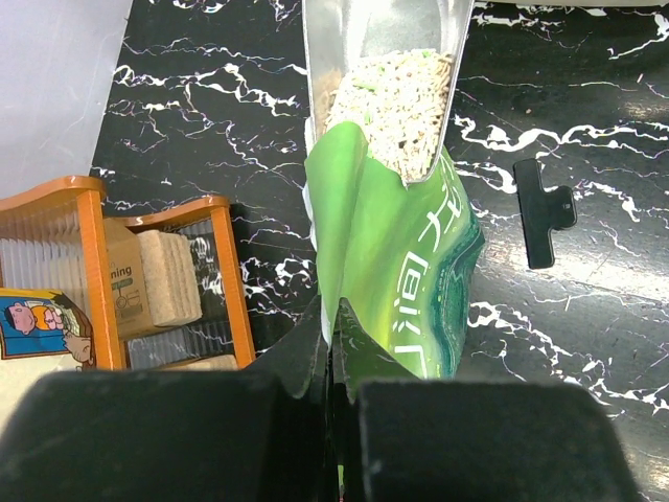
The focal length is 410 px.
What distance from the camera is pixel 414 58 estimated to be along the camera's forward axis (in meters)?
0.177

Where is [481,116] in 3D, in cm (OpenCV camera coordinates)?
(14.2, -13.5, 39.7)

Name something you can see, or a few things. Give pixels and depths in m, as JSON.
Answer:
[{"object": "black clip", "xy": [544, 208], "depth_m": 0.370}]

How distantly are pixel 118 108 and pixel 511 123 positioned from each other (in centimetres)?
49.1

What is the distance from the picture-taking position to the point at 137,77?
536mm

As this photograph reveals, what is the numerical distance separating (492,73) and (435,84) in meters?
0.270

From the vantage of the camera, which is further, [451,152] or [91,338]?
[451,152]

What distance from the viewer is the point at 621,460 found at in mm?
31

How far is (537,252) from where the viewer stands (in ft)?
1.217

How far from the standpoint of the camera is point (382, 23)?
18.0 cm

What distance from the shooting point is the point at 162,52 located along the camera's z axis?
527 millimetres

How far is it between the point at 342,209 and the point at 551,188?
0.318 m

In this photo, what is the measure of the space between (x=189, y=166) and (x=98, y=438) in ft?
1.677

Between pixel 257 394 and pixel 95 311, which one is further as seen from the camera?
pixel 95 311

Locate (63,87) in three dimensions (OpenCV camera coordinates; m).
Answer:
(-0.333, -0.205, 0.492)

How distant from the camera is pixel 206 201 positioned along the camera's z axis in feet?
1.445

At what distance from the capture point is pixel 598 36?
371 mm

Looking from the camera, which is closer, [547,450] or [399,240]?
[547,450]
